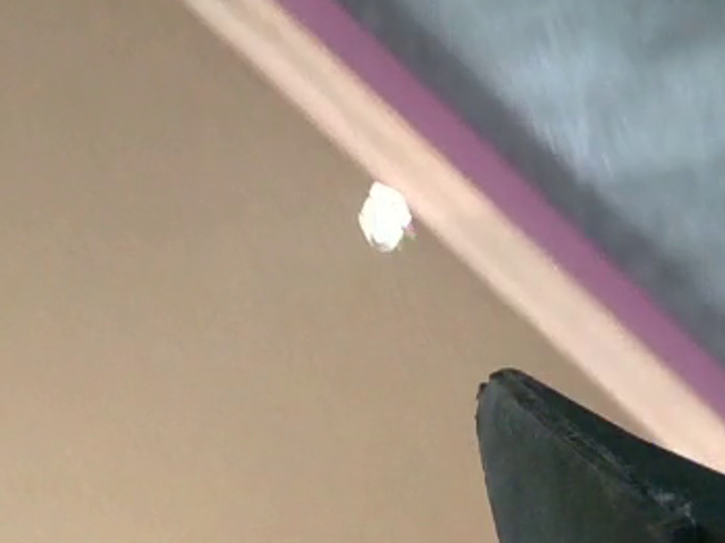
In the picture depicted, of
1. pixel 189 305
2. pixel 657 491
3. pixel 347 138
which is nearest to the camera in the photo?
pixel 657 491

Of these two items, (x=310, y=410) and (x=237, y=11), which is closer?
(x=237, y=11)

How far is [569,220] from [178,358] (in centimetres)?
12.9

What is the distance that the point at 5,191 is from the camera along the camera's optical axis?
26.6cm

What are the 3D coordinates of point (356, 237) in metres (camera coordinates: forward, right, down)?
(0.236, -0.002, -0.009)

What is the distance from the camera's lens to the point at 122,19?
0.223 metres

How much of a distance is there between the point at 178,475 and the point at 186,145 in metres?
0.130

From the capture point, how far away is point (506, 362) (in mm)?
243

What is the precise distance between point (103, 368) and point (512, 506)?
0.195 metres

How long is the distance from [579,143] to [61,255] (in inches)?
6.20

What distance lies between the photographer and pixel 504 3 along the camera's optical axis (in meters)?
0.195

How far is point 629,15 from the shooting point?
0.621 feet

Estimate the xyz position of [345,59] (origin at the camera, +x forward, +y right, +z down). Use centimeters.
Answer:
(20.5, -0.4, -4.8)

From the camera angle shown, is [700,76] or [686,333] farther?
[686,333]

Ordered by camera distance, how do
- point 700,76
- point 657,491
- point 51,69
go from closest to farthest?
point 657,491, point 700,76, point 51,69

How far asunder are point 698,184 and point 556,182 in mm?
29

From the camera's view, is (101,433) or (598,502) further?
(101,433)

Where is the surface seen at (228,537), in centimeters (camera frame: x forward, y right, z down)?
(32.1, -4.9, 9.5)

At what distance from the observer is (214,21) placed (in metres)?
0.214

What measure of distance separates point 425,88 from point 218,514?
0.178m

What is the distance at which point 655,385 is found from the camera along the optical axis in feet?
0.719

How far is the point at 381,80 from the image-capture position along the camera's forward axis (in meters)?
0.206

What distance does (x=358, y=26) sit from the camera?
206mm
